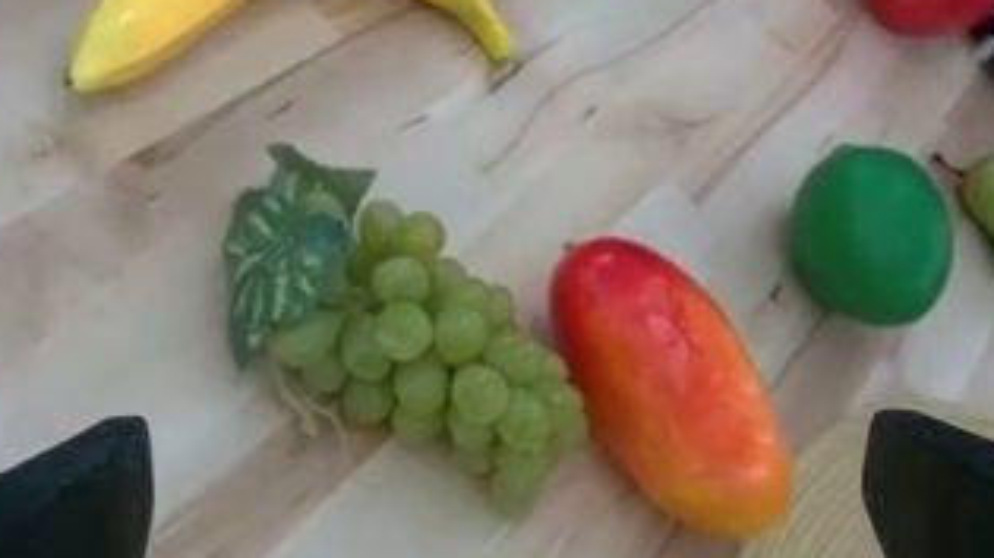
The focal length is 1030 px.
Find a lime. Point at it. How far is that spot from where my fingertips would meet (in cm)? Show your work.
Where the fingertips would meet: at (511, 464), depth ≈ 11.0 cm
Lime: at (872, 231), depth ≈ 44.3 cm
Forward = object depth - fingertip depth = 44.3 - 11.0 = 33.3 cm
Right of the fingertips ≈ 18.8 cm
Down from the fingertips ≈ -4.3 cm
Total distance = sqrt(forward^2 + right^2 + down^2) = sqrt(33.3^2 + 18.8^2 + (-4.3)^2) = 38.5 cm
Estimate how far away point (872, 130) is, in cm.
56.4
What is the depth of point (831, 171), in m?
0.462
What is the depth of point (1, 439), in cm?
29.4
